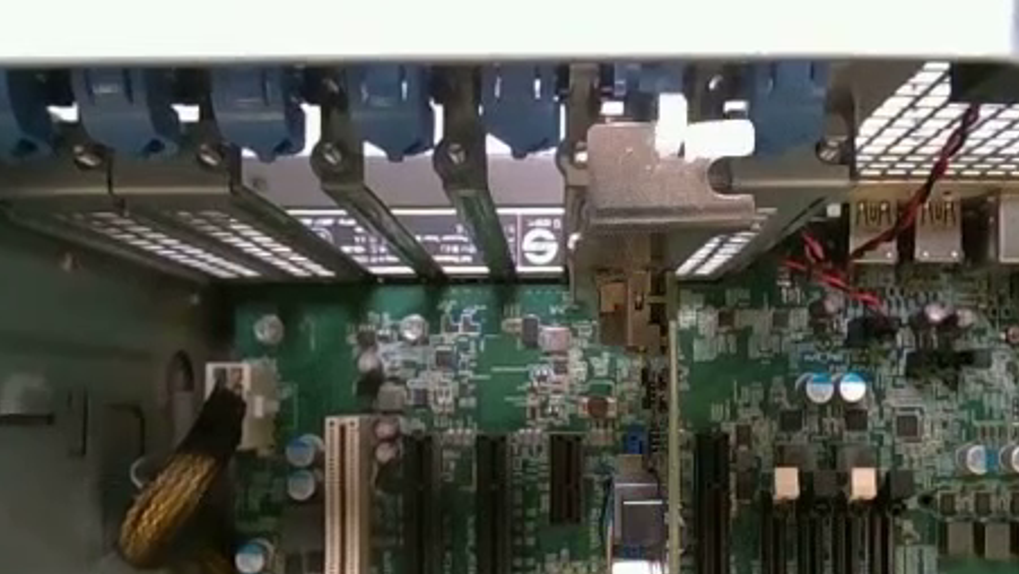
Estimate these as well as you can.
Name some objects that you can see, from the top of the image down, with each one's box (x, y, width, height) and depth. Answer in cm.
blue plastic clip: [748, 61, 81, 95], 13.3 cm
blue plastic clip: [610, 63, 75, 36], 14.1 cm
blue plastic clip: [346, 66, 88, 97], 13.5 cm
blue plastic clip: [481, 66, 79, 92], 13.3 cm
blue plastic clip: [72, 68, 109, 90], 13.3 cm
blue plastic clip: [210, 68, 95, 95], 13.4 cm
black memory slot: [549, 434, 34, 90], 24.8 cm

